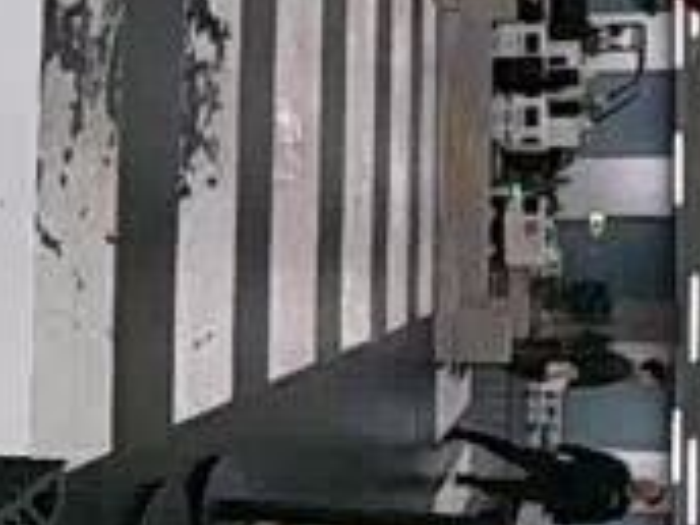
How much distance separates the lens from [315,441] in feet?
12.267

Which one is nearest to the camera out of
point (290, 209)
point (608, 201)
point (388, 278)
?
point (290, 209)

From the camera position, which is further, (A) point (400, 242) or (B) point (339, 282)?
(A) point (400, 242)

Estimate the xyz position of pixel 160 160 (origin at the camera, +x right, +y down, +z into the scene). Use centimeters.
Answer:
(-49.6, -27.0, 234.2)

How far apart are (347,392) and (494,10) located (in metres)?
3.823

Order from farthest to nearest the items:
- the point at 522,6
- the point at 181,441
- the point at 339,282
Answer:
1. the point at 522,6
2. the point at 339,282
3. the point at 181,441

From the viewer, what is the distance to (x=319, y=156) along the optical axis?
3.658m

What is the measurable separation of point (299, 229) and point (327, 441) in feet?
3.355

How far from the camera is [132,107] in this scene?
86.20 inches

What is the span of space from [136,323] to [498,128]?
7.442 m

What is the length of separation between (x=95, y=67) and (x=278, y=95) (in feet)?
3.959

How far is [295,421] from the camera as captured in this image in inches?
137.48

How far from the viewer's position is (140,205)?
7.346 feet

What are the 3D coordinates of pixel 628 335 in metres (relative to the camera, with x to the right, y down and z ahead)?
(4.394, 1.148, 13.822)

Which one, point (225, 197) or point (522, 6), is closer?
point (225, 197)

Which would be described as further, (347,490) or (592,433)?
(592,433)

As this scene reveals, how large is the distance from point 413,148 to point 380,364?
57.40 inches

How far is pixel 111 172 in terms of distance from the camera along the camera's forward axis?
2102 mm

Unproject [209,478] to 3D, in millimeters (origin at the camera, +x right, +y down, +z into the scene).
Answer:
(-410, 632, 2668)

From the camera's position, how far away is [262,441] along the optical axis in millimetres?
3133

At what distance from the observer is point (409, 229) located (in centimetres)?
550.7

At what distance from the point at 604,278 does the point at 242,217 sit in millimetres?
11823

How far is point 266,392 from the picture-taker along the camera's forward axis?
3147 millimetres
